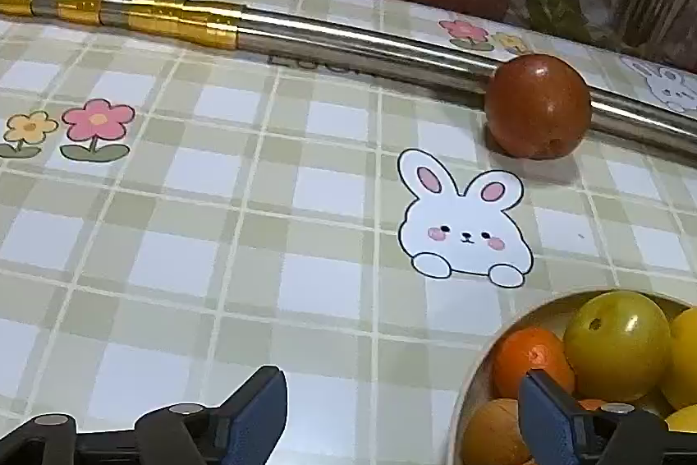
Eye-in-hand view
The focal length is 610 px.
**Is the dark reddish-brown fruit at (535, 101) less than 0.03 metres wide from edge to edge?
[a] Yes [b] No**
b

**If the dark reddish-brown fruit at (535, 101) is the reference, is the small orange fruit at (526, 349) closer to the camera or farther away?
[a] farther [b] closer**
b

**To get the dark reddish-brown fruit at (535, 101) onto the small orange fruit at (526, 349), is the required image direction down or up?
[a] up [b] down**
b

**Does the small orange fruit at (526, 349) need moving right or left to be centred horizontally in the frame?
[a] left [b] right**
a

